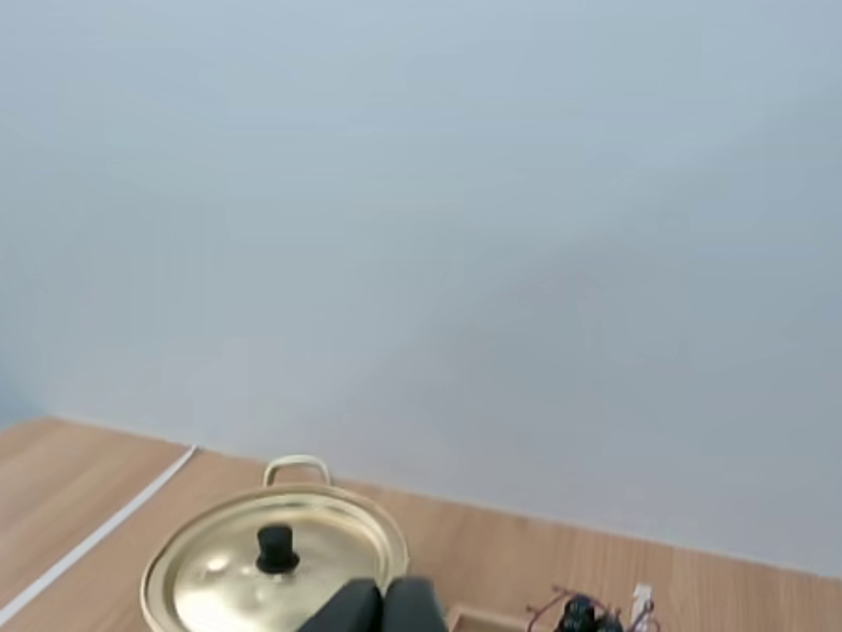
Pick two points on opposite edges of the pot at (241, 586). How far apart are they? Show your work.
Physical size: about 17.0 cm
Edge pixels: (150, 631), (377, 505)
Size in pixels = sqrt((377 - 150)^2 + (631 - 505)^2) = 260 px
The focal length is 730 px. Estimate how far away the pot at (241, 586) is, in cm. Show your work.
Distance from the camera = focal length * physical size / size in pixels = 730 * 17.0 / 260 = 47.7 cm
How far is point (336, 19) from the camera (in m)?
0.484
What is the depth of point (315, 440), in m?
0.679
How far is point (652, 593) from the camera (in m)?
0.563
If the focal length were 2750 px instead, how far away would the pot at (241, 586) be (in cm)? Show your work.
Distance from the camera = focal length * physical size / size in pixels = 2750 * 17.0 / 260 = 179.8 cm
